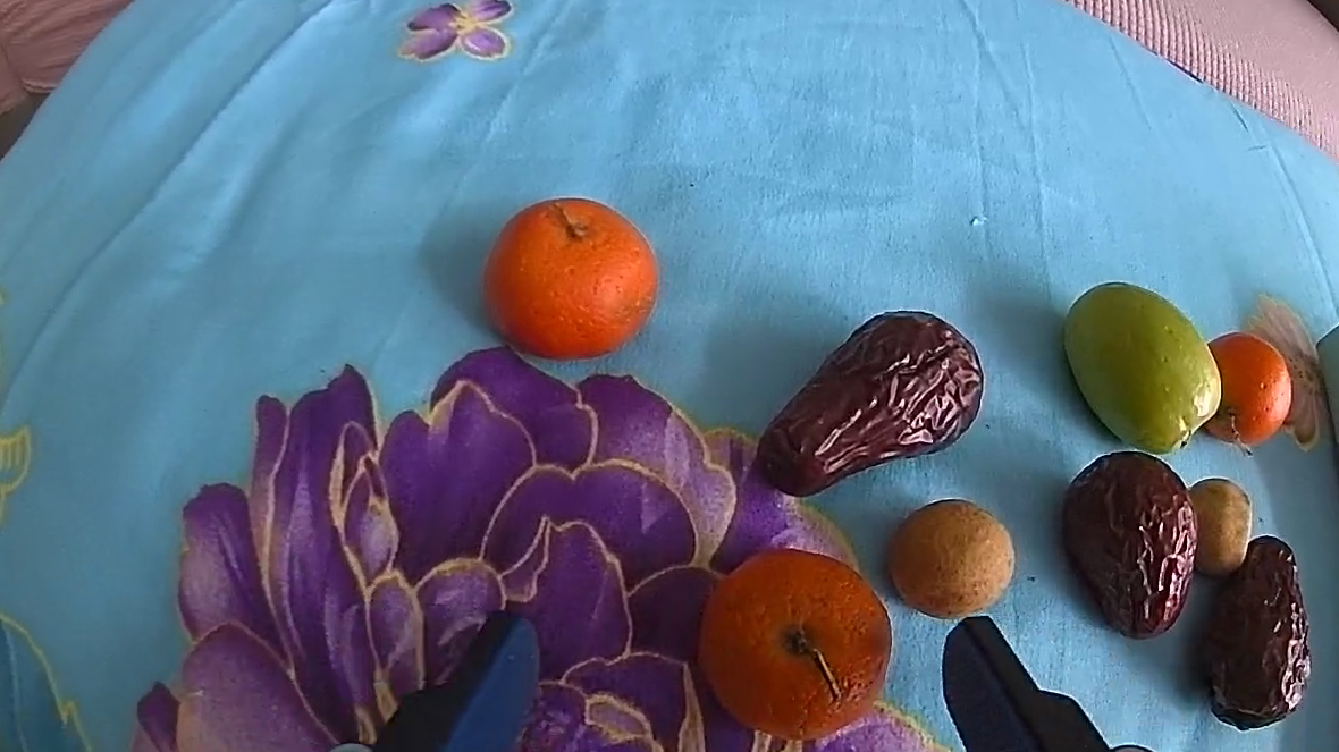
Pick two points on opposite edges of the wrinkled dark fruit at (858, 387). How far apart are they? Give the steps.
Physical size ≈ 2.8 cm
Endpoints: (843, 343), (885, 461)
Apparent size = sqrt((885 - 843)^2 + (461 - 343)^2) = 125 px
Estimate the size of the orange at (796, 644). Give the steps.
Physical size ≈ 3.5 cm
Endpoints: (701, 621), (886, 667)
Apparent size = sqrt((886 - 701)^2 + (667 - 621)^2) = 191 px
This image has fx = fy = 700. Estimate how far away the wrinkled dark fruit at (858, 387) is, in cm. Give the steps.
Depth = focal length * physical size / apparent size = 700 * 2.8 / 125 = 15.7 cm
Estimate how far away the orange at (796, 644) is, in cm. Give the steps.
Depth = focal length * physical size / apparent size = 700 * 3.5 / 191 = 12.8 cm
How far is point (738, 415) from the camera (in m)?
0.162
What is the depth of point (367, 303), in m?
0.153
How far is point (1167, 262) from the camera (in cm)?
22.0
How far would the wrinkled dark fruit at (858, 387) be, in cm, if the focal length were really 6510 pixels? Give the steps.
Depth = focal length * physical size / apparent size = 6510 * 2.8 / 125 = 145.8 cm
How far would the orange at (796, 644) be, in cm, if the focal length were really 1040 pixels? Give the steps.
Depth = focal length * physical size / apparent size = 1040 * 3.5 / 191 = 19.1 cm
